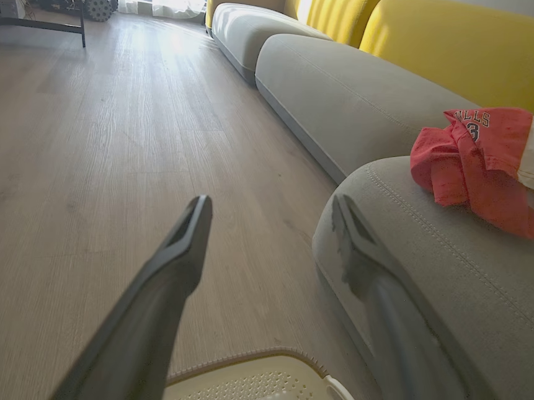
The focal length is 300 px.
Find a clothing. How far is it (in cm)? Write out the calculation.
Position in the image: (493, 165)
Endpoints: (476, 214), (520, 109)
Span in pixels = sqrt((520 - 476)^2 + (214 - 109)^2) = 114 px
True span: about 15.4 cm
Distance from the camera = focal length * true span / span in pixels = 300 * 15.4 / 114 = 40.5 cm
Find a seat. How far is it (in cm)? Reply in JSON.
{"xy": [506, 301], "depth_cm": 33.7}
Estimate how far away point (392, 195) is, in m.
0.487
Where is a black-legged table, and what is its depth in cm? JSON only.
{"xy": [9, 22], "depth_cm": 178.9}
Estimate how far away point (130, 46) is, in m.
2.181
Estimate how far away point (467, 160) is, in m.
0.400
